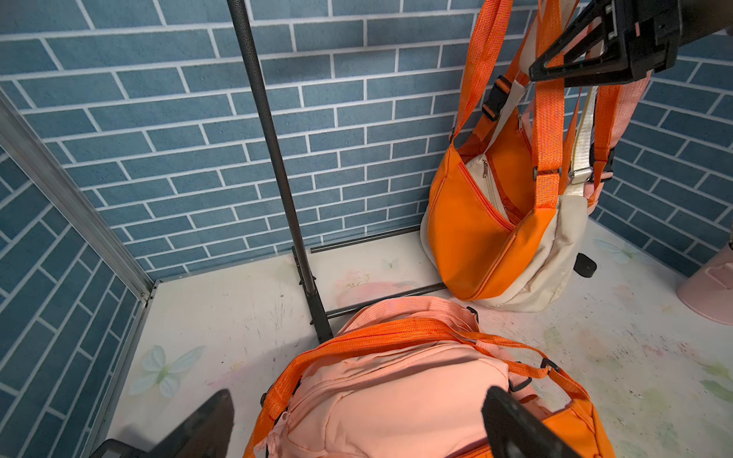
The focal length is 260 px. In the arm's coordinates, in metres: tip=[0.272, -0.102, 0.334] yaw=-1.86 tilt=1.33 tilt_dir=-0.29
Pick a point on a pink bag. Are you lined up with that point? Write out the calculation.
Pink bag: pixel (396, 396)
Spot straight below the gripper: below the picture
Gap right in the picture ≈ 0.039 m
Gap up in the picture ≈ 0.066 m
Picture right, in the arm's axes = (cos(yaw), sin(yaw)) = (cos(-1.86), sin(-1.86)) = (-0.285, -0.958)
Picture up, in the arm's axes = (-sin(yaw), cos(yaw)) = (0.958, -0.285)
Move = gap right × picture right + gap up × picture up = 0.039 × (-0.285, -0.958) + 0.066 × (0.958, -0.285) = (0.052, -0.056) m
Goal = tip + move = (0.272, -0.102) + (0.052, -0.056) = (0.324, -0.158) m
Distance to move = √(0.052² + (-0.056)²) = 0.076 m
Lined up (within 0.02 m)? 0.076 ≥ 0.02, so no
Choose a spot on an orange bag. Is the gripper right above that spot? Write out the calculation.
Orange bag: pixel (475, 230)
Spot straight below the gripper: below the picture
Gap right in the picture ≈ 0.214 m
Gap up in the picture ≈ 0.329 m
Picture right, in the arm's axes = (cos(yaw), sin(yaw)) = (cos(-1.86), sin(-1.86)) = (-0.285, -0.958)
Picture up, in the arm's axes = (-sin(yaw), cos(yaw)) = (0.958, -0.285)
Move = gap right × picture right + gap up × picture up = 0.214 × (-0.285, -0.958) + 0.329 × (0.958, -0.285) = (0.254, -0.299) m
Goal = tip + move = (0.272, -0.102) + (0.254, -0.299) = (0.526, -0.401) m
Distance to move = √(0.254² + (-0.299)²) = 0.392 m
Lined up (within 0.02 m)? 0.392 ≥ 0.02, so no
